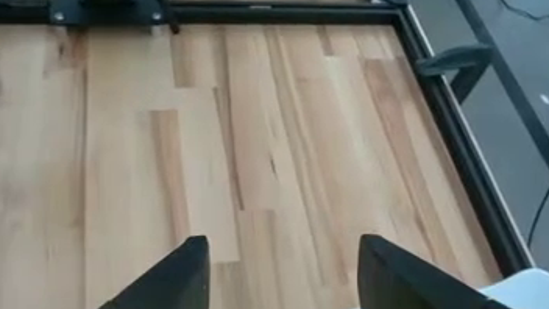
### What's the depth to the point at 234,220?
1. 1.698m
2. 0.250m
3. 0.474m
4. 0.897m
3.

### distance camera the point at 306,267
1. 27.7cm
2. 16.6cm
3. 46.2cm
3.

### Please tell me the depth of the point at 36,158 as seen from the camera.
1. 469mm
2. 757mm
1.

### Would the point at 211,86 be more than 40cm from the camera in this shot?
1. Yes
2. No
1.

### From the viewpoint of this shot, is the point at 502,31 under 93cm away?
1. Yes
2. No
2.

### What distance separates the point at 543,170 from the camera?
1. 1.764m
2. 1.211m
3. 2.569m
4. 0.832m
1.

